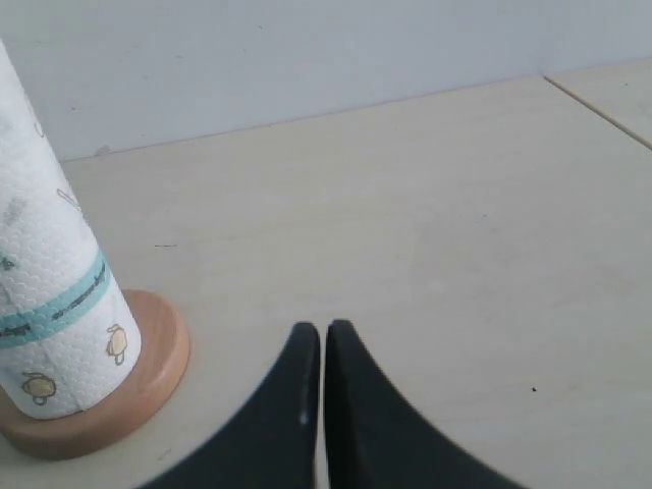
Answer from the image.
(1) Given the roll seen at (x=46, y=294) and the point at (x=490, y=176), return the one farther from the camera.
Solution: the point at (x=490, y=176)
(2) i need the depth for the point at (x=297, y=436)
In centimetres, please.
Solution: 7.1 centimetres
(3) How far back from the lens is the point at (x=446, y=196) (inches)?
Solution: 19.0 inches
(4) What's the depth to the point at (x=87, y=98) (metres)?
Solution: 0.622 metres
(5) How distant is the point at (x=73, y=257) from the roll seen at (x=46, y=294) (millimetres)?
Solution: 22 millimetres
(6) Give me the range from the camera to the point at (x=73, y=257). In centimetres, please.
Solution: 26.1 centimetres
